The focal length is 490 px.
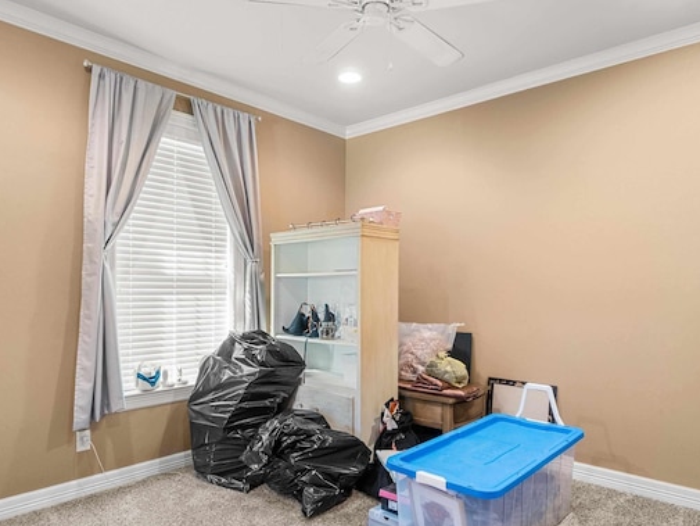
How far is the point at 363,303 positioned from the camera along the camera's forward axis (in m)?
3.22

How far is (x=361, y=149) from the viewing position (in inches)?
181

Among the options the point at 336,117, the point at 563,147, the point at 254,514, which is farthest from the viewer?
the point at 336,117

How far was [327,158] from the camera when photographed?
4514mm

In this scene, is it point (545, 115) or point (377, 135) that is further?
point (377, 135)

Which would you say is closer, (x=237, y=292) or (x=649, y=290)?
(x=649, y=290)

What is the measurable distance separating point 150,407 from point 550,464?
2456mm

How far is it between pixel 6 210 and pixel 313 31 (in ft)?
6.47

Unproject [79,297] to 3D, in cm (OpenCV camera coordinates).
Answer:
(-159, 21, 285)

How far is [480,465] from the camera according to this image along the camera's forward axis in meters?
2.14

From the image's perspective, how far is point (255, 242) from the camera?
3.72 metres

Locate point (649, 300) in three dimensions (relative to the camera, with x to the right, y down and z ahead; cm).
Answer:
(180, 23, 292)

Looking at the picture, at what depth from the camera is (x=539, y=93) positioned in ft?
11.3

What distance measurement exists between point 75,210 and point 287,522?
84.3 inches

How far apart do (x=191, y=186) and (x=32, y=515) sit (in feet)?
7.24

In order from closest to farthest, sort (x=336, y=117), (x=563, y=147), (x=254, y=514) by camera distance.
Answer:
(x=254, y=514)
(x=563, y=147)
(x=336, y=117)

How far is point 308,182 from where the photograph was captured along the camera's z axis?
431cm

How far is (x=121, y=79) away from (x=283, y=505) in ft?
8.91

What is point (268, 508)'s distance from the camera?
8.60ft

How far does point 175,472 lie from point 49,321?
49.9 inches

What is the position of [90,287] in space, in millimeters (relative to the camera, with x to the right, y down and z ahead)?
(-1507, 148, 2822)

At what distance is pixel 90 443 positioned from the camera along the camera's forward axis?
2873 millimetres

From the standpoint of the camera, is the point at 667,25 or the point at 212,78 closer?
the point at 667,25
